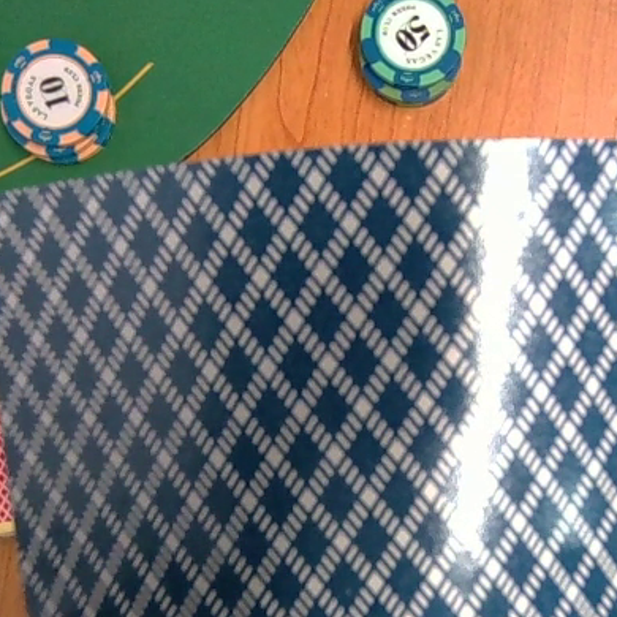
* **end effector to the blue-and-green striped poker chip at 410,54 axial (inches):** 7
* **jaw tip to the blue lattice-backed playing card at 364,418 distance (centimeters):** 6
